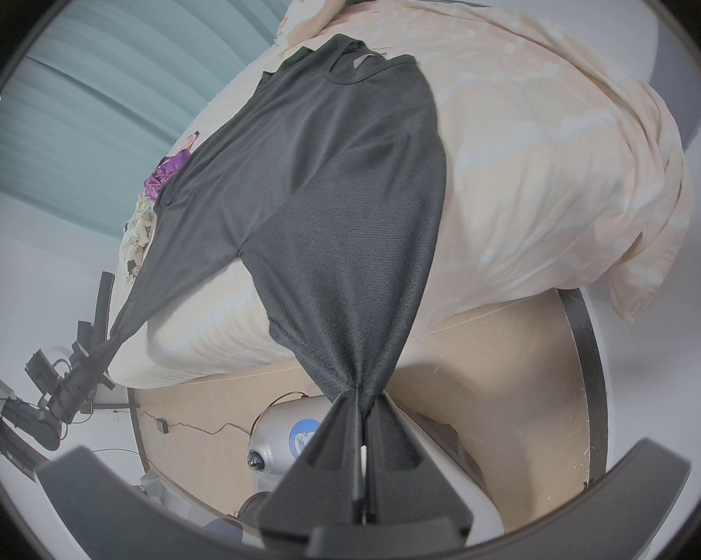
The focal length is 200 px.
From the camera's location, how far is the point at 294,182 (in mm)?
166

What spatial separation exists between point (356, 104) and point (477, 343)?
522 mm

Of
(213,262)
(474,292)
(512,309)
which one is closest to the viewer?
(474,292)

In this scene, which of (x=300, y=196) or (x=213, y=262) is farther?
(x=213, y=262)

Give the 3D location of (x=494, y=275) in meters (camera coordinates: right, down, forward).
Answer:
(0.130, -0.005, 0.159)

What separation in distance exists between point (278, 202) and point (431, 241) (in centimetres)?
13.6

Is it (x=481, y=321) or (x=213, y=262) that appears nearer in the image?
(x=213, y=262)

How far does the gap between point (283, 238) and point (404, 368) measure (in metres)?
0.470

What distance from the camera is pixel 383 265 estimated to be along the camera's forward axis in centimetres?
11.5

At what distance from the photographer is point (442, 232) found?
0.409 feet

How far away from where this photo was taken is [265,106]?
26.2 centimetres

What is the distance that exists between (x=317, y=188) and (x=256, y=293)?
0.101 meters

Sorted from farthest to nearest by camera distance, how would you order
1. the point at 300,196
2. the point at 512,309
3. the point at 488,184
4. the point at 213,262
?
the point at 512,309 > the point at 213,262 > the point at 300,196 > the point at 488,184

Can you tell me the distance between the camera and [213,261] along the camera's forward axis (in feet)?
0.678

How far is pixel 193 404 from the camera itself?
2.826ft

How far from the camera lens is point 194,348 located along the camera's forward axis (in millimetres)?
240

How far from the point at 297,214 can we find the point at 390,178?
75 mm

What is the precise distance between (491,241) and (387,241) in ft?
0.256

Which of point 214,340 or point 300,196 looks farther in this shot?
point 214,340

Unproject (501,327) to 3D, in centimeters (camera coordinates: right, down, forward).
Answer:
(36.9, 11.3, 41.6)

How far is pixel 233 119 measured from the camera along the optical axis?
1.032 ft

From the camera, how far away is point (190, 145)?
519 mm

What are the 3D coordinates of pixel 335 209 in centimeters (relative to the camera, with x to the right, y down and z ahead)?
(-1.0, -4.8, 13.7)
